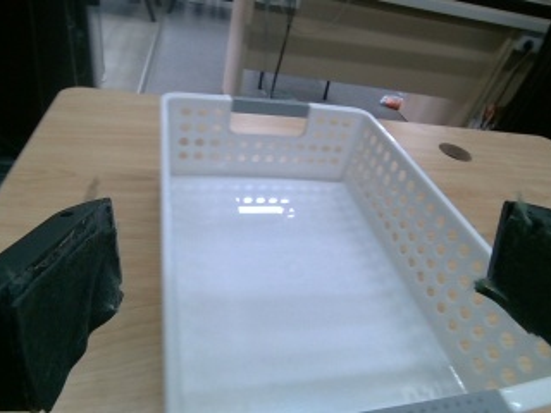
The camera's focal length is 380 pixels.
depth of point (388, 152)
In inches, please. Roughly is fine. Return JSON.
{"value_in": 14}

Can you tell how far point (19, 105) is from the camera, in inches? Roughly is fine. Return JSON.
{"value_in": 46}

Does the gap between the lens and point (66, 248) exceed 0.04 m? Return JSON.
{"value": true}

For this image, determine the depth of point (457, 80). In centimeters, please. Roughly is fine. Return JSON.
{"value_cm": 175}

